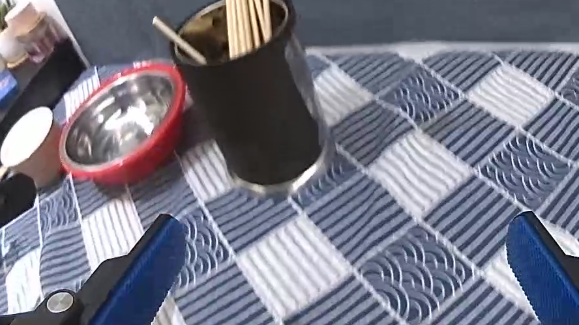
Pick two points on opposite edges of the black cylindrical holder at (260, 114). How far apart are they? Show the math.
Physical span: about 10.1 cm
Edges: (199, 111), (312, 81)
Apparent span = sqrt((312 - 199)^2 + (111 - 81)^2) = 117 px
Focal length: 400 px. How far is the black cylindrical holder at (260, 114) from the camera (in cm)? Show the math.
Depth = focal length * physical span / apparent span = 400 * 10.1 / 117 = 34.5 cm
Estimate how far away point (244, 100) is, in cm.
30.9
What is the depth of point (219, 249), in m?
0.346
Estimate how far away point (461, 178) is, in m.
0.364
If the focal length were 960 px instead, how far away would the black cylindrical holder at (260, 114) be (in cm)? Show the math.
Depth = focal length * physical span / apparent span = 960 * 10.1 / 117 = 82.9 cm
